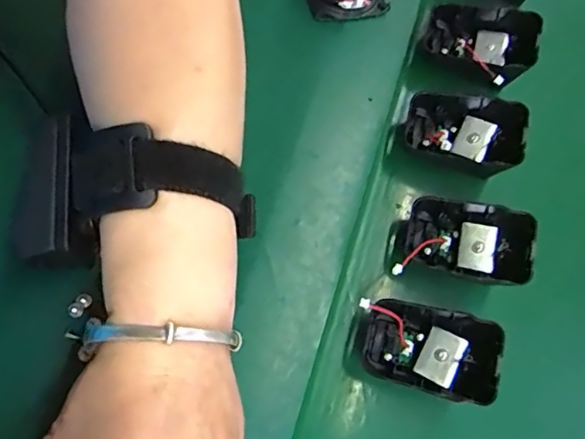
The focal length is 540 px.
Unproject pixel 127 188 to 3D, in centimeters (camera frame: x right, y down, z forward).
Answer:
(-6.5, -1.2, 21.5)

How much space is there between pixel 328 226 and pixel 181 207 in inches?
4.79

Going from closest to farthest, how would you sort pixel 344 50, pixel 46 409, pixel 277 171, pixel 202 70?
1. pixel 202 70
2. pixel 46 409
3. pixel 277 171
4. pixel 344 50

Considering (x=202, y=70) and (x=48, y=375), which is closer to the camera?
(x=202, y=70)

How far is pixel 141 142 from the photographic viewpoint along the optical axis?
21.7cm

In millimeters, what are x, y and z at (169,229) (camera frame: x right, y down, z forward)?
(-48, 4, 214)

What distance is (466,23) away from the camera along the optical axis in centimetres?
36.7

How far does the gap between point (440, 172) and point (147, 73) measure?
0.208 metres

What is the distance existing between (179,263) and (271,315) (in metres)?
0.097

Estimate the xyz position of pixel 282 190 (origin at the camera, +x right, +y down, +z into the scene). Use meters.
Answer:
(-0.006, -0.017, 0.320)

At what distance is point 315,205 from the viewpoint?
1.049ft

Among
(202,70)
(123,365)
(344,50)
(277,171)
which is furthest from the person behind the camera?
(344,50)

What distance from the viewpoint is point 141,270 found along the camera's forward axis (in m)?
0.213

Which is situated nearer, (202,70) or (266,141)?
(202,70)

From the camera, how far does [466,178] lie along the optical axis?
1.161ft

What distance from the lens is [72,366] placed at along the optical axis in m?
0.278

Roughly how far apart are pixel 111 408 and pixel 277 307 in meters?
0.117

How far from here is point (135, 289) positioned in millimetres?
212

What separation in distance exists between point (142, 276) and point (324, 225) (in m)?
0.133

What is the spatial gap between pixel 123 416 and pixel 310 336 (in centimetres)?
12.3

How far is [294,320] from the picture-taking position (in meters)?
0.297

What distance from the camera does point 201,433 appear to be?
0.203m

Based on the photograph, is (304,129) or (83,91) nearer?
(83,91)
